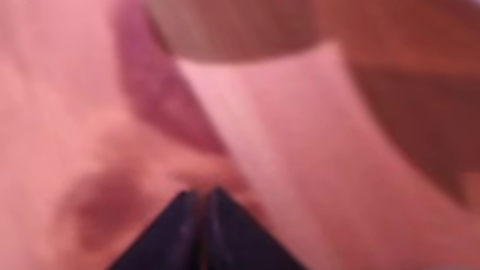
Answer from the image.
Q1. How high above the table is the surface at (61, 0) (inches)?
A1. Its height is 0.0in.

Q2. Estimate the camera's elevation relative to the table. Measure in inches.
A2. It's 5.3in up.

